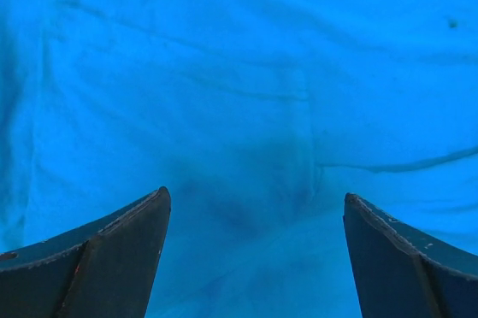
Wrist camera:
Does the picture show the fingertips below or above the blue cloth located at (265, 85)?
In the picture, the fingertips are below the blue cloth located at (265, 85).
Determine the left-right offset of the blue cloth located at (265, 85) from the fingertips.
From here, 0.2cm to the right.
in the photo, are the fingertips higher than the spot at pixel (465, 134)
No.
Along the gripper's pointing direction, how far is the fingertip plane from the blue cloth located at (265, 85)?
10.4cm ahead.
